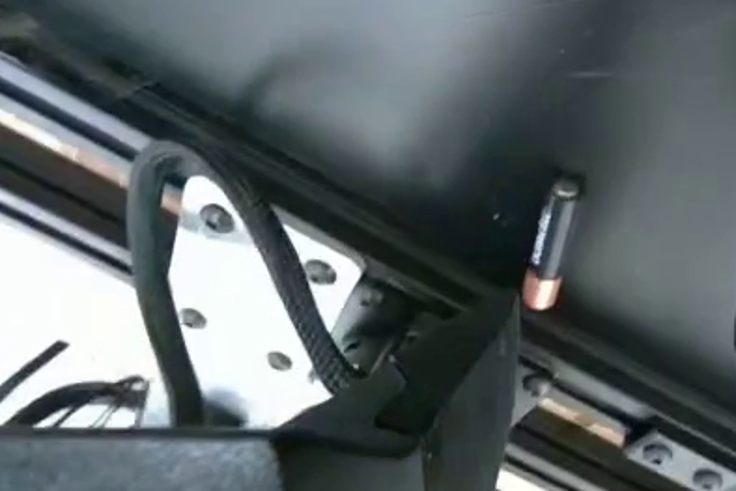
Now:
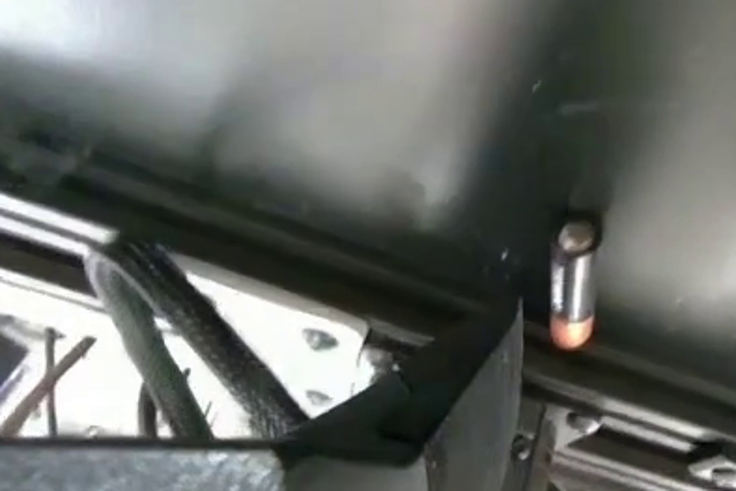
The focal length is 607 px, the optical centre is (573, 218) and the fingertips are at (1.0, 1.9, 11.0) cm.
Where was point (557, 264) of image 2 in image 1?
[546, 211]
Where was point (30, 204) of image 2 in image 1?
[97, 110]
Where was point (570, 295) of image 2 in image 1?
[549, 249]
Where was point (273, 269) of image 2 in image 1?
[295, 202]
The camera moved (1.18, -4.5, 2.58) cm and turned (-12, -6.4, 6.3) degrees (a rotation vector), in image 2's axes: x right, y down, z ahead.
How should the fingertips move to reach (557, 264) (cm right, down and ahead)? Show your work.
In image 1: (546, 211)
Lens distortion: small
With the camera's turn undone = (546, 211) rotated by (12, 6.4, -6.3) degrees = (606, 81)
Parallax in y = 81 − 264 = -183 px
Pixels from centre = 81 − 218 = -137 px
Depth = (focal length × move down − pixels from centre × move ahead) ÷ parallax = (607 × (-4.5) − (-137) × 2.58) ÷ (-183) = (-2731.5 − (-353.46)) ÷ (-183) = -2378.04 ÷ (-183) = 13.0 cm
Right of the camera = (x − centre x) × depth ÷ focal length = (557 − 573) × 13.0 ÷ 607 = -0.3 cm
Down from the camera = (y − centre y) × depth ÷ focal length = (264 − 218) × 13.0 ÷ 607 = 1.0 cm
Offset = (right, down, depth) − fingertips = (-0.3, 1.0, 13.0) − (1.0, 1.9, 11.0) = (-1.3, -0.9, 2.0) cm
Is that point where the fingertips would close? no
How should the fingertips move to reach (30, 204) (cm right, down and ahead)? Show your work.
In image 1: (97, 110)
Lens distortion: small
With the camera's turn undone = (97, 110) rotated by (12, 6.4, -6.3) degrees = (163, 36)
Parallax in y = 36 − 204 = -168 px
Pixels from centre = 36 − 218 = -182 px
Depth = (focal length × move down − pixels from centre × move ahead) ÷ parallax = (607 × (-4.5) − (-182) × 2.58) ÷ (-168) = (-2731.5 − (-469.56)) ÷ (-168) = -2261.94 ÷ (-168) = 13.5 cm
Right of the camera = (x − centre x) × depth ÷ focal length = (30 − 573) × 13.5 ÷ 607 = -12.1 cm
Down from the camera = (y − centre y) × depth ÷ focal length = (204 − 218) × 13.5 ÷ 607 = -0.3 cm
Offset = (right, down, depth) − fingertips = (-12.1, -0.3, 13.5) − (1.0, 1.9, 11.0) = (-13.1, -2.2, 2.5) cm
Is that point where the fingertips would close? no
